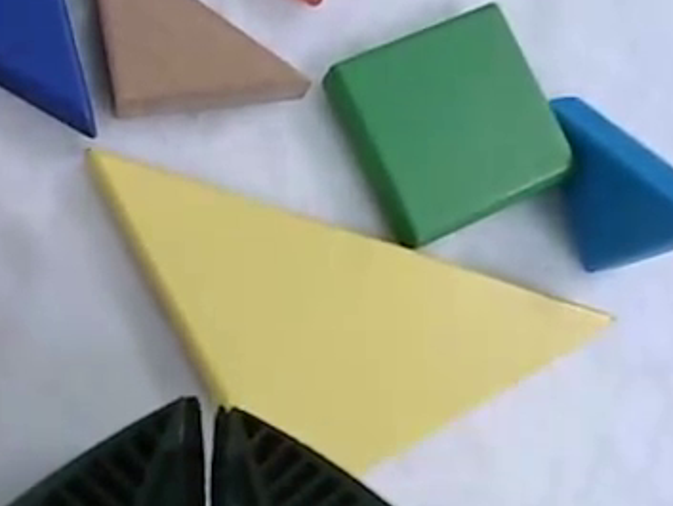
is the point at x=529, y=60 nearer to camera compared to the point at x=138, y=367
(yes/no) no
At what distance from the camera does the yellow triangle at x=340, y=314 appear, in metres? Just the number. 0.152
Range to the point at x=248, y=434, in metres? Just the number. 0.121
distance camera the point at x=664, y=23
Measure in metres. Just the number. 0.178
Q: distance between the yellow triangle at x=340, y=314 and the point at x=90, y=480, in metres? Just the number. 0.059
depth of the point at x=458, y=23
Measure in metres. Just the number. 0.164
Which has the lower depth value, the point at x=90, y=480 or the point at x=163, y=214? point at x=90, y=480
